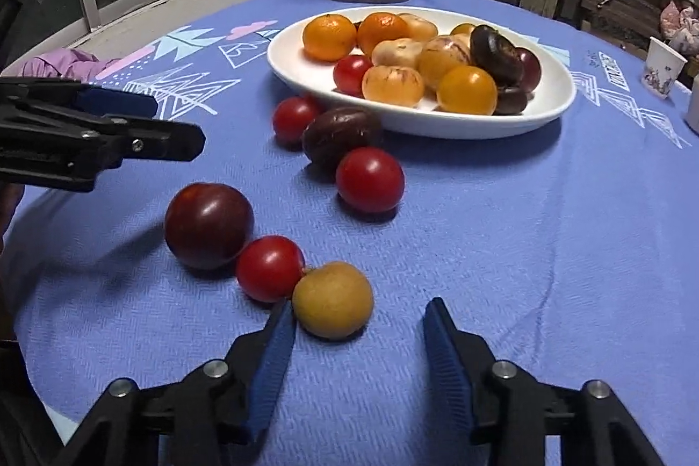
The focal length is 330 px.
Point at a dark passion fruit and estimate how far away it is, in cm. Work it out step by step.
Position in the image: (341, 134)
Edges: (308, 158), (375, 113)
Span in the image = sqrt((375 - 308)^2 + (158 - 113)^2) = 81 px
Physical span ≈ 4.1 cm
Distance = focal length * physical span / span in the image = 330 * 4.1 / 81 = 16.7 cm
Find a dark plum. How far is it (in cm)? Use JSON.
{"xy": [209, 225], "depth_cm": 12.2}
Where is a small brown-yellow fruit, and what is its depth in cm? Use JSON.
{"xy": [332, 307], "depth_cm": 10.9}
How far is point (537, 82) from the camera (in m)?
0.218
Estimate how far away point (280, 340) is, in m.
0.099
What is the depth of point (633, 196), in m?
0.176
